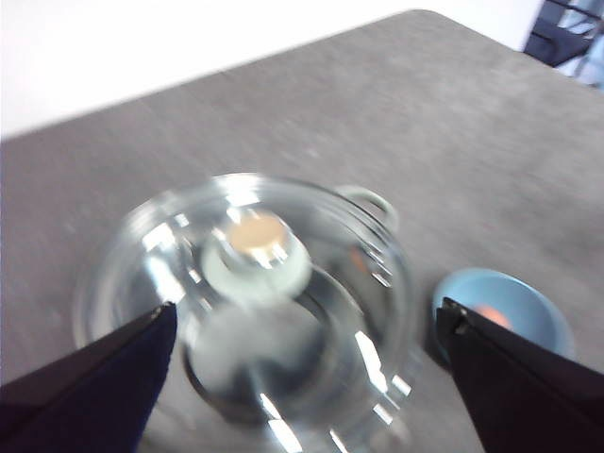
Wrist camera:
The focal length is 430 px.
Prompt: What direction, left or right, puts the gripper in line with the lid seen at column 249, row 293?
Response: For the lid seen at column 249, row 293, it's left.

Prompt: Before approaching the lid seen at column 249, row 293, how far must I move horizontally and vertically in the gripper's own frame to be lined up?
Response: It's 0.039 m left and 0.067 m down.

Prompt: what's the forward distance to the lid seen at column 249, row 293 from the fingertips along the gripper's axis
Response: About 0.131 m.

